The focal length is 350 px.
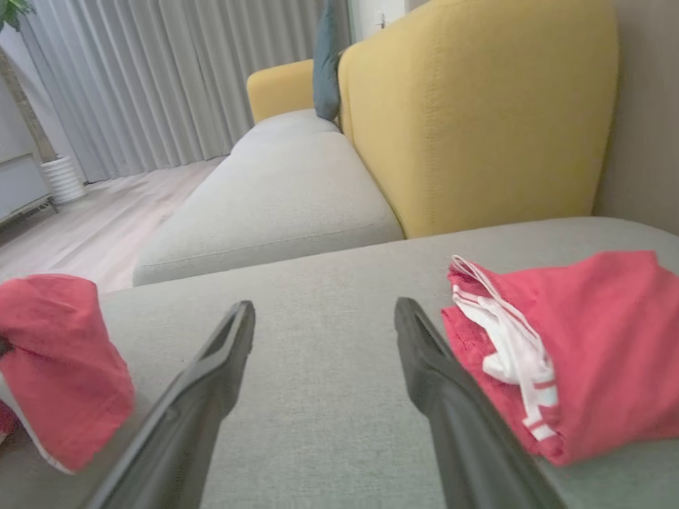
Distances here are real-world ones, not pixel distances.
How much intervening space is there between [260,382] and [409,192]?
0.479 meters

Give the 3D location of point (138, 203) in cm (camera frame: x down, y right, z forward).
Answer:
(-37.3, -148.1, 250.8)

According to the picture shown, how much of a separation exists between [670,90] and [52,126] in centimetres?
438.4

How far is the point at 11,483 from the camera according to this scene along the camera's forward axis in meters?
0.225

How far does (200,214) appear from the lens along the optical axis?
78.7cm

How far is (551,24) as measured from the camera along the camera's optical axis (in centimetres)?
48.8

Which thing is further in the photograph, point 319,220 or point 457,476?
point 319,220

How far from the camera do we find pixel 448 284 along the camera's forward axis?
1.204ft

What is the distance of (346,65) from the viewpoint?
1.495 m

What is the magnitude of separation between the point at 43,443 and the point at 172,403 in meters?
0.194

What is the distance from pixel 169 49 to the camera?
128.86 inches

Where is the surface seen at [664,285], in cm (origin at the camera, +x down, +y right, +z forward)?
(2.4, 24.8, 26.9)

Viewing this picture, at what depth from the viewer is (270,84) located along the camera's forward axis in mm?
2651

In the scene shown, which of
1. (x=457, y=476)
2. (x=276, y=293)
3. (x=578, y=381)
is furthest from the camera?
(x=276, y=293)

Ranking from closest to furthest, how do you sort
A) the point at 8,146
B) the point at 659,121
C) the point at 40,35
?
the point at 659,121
the point at 8,146
the point at 40,35

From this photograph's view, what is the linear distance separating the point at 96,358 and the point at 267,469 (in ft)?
0.454

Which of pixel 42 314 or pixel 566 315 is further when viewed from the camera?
pixel 566 315

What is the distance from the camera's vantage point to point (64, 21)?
3.074 metres

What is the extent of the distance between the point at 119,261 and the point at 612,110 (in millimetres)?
1807

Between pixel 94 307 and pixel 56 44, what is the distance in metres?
4.295

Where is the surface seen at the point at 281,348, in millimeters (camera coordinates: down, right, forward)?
(86, -53, 311)

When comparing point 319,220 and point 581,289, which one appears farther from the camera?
point 319,220

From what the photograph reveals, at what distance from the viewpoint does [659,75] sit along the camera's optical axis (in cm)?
48.5
